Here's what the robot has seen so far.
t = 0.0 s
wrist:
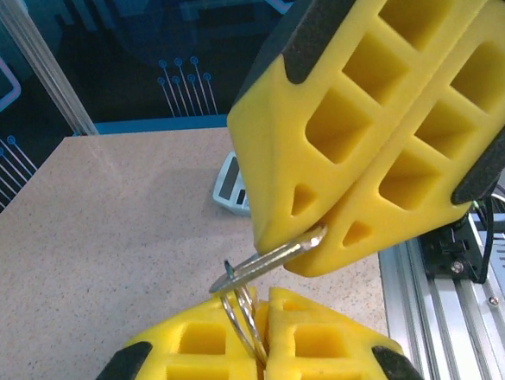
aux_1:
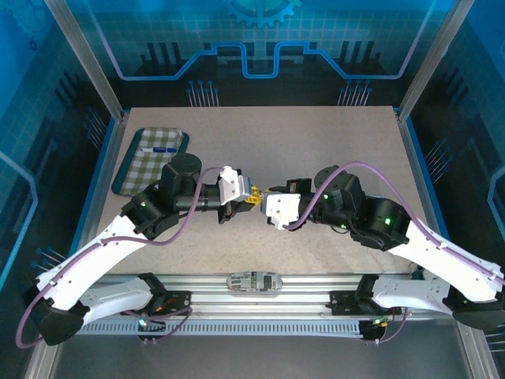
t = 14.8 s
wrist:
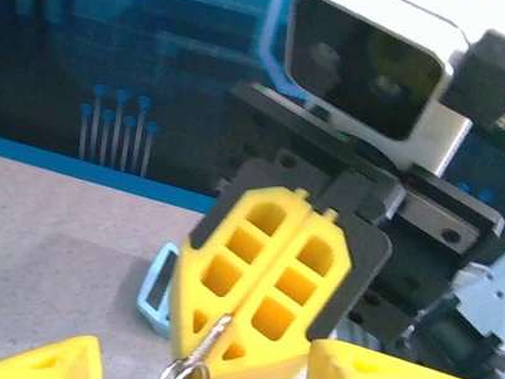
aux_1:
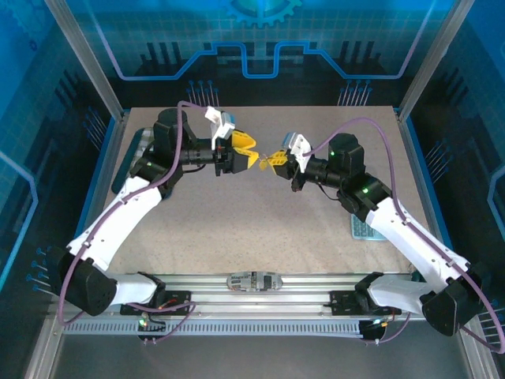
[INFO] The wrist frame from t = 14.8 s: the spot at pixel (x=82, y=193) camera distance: 723 millimetres
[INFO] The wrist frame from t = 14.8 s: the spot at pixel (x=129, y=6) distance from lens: 672 millimetres
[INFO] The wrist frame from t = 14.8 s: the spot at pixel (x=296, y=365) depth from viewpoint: 142 millimetres
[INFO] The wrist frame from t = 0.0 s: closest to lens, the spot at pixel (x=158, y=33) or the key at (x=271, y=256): The key at (x=271, y=256)
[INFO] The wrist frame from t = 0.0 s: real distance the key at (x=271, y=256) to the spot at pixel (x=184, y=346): 25 millimetres
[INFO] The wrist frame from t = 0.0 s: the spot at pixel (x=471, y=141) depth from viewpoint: 64 millimetres
